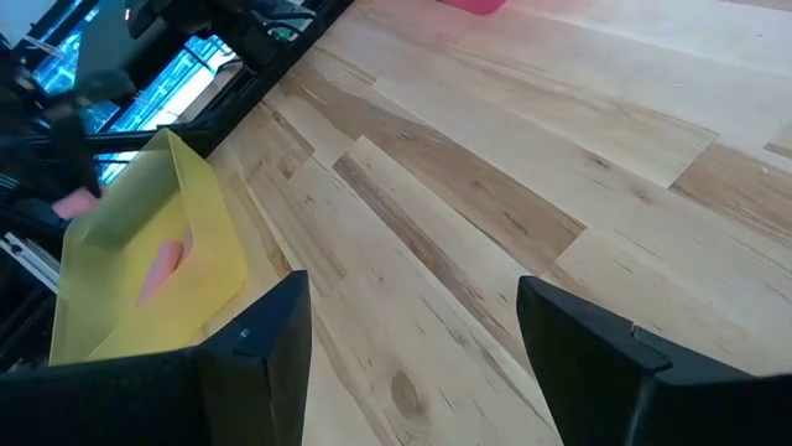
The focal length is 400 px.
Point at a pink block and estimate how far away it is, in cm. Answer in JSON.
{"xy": [78, 202], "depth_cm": 36.8}
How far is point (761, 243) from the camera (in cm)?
19.6
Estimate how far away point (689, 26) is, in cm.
27.0
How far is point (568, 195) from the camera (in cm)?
25.9
